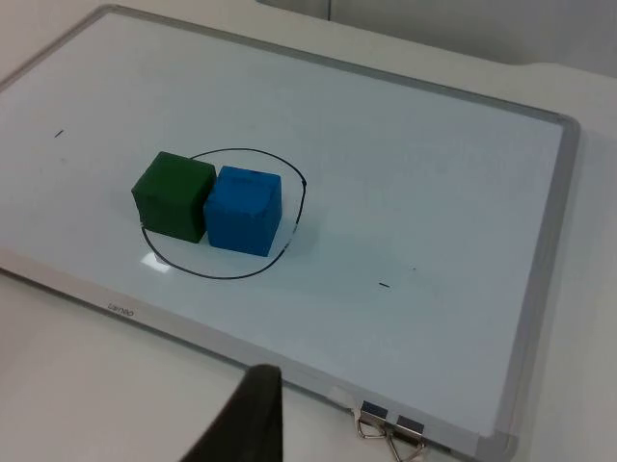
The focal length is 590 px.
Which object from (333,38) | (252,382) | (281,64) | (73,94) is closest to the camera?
(252,382)

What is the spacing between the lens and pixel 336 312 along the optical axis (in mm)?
456

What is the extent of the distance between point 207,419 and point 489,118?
41.9cm

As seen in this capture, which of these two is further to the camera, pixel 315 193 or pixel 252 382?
pixel 315 193

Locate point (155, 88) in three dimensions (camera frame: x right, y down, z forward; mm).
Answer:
(-165, -174, 643)

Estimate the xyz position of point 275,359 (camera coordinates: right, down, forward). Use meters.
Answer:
(-0.023, 0.082, 0.430)

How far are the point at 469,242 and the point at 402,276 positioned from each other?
0.240 ft

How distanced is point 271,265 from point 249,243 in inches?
1.04

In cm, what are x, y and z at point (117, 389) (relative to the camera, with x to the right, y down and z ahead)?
(-13.4, 10.0, 41.7)

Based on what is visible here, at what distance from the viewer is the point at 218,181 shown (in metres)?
0.472

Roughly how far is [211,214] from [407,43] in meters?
0.396

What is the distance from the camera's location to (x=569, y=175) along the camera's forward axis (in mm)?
563

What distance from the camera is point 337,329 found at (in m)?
0.446

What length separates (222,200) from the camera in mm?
459

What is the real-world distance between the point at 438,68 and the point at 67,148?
0.417 metres

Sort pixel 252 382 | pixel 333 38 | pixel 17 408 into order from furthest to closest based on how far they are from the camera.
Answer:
pixel 333 38, pixel 17 408, pixel 252 382

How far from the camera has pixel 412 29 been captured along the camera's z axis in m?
0.755

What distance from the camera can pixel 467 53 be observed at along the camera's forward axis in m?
0.745

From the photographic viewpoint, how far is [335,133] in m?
0.598

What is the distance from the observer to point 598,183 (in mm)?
564

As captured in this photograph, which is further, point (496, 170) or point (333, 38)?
point (333, 38)

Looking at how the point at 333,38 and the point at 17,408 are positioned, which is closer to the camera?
the point at 17,408

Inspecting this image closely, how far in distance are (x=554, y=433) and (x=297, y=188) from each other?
291 millimetres
